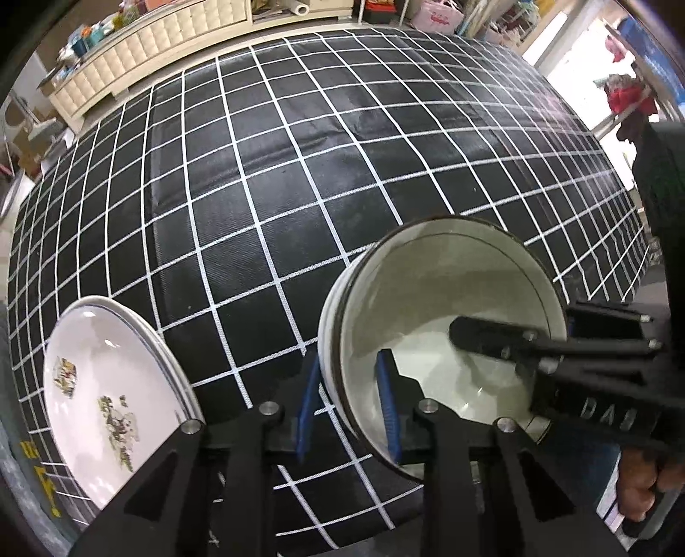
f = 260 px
the spot at (338, 510) range from camera = 15 cm
depth at the spot at (236, 220) = 19 cm
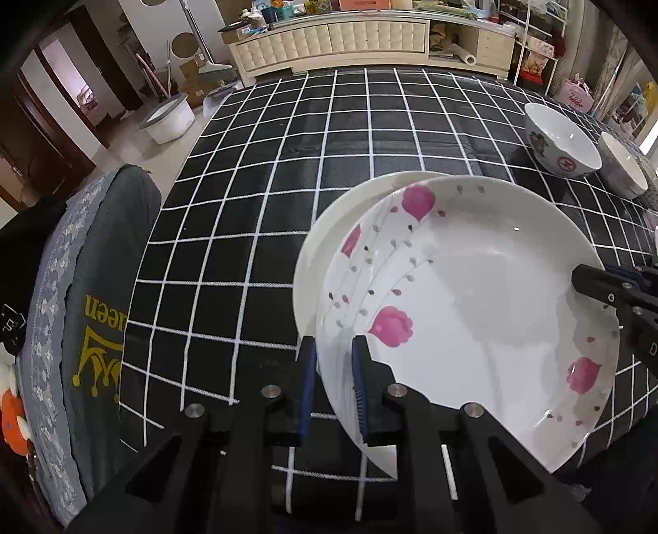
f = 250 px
the spot at (281, 308) range from camera = 19 cm
depth at the spot at (119, 278) = 37 cm
